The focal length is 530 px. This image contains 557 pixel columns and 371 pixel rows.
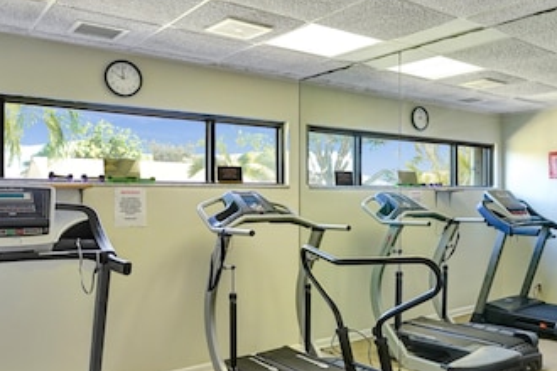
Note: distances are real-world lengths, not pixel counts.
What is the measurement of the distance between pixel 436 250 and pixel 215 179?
80.9 inches

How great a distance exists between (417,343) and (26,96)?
3418 mm

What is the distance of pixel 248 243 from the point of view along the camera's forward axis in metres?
4.63

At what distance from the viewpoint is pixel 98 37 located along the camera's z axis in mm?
3889

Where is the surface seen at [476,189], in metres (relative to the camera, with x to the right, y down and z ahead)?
(1.78, 0.04, 4.56)

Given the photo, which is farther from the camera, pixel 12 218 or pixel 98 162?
pixel 98 162

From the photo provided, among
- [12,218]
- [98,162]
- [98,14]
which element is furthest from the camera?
[98,162]

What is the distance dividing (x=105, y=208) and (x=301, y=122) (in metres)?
1.87

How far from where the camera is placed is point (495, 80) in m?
4.31

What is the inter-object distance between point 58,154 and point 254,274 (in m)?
1.73

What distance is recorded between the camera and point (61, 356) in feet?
12.9

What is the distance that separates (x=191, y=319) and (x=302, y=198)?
1.44m

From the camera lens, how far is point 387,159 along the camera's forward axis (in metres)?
4.94

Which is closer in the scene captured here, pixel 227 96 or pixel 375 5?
pixel 375 5

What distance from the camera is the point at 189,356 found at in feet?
14.4

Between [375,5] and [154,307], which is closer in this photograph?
[375,5]

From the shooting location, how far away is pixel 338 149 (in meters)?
5.04

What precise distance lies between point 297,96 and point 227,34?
4.71ft

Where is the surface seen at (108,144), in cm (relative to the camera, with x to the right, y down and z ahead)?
(-124, -31, 430)

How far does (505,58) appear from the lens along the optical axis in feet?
12.4

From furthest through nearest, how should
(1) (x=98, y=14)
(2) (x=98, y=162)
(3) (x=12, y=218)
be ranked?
(2) (x=98, y=162), (1) (x=98, y=14), (3) (x=12, y=218)

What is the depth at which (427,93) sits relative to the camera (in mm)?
4881

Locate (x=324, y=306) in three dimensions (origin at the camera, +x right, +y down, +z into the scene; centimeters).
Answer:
(43, 110, 479)
